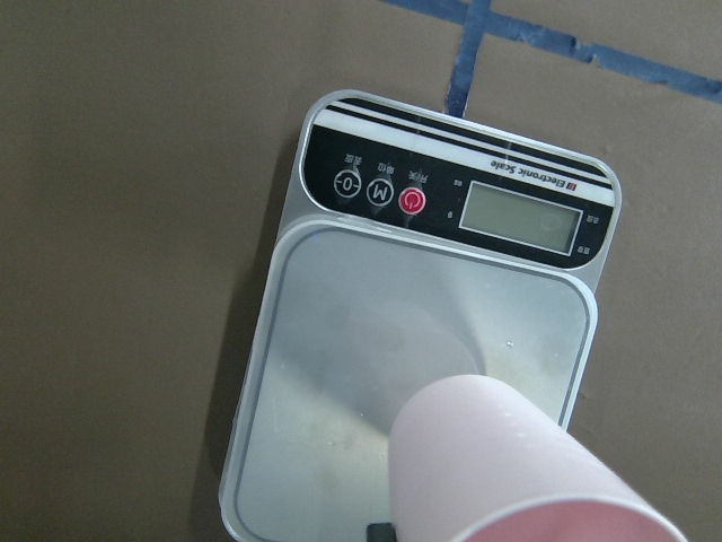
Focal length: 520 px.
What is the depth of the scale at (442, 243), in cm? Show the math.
Physical span: about 14.4 cm
Edge pixels: (262, 307), (578, 382)
Span in the image = sqrt((578 - 262)^2 + (382 - 307)^2) = 325 px
Distance from the camera = focal length * physical span / span in the image = 520 * 14.4 / 325 = 23.0 cm
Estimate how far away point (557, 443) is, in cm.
15.2
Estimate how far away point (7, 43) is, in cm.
22.0
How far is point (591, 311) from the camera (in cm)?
23.1
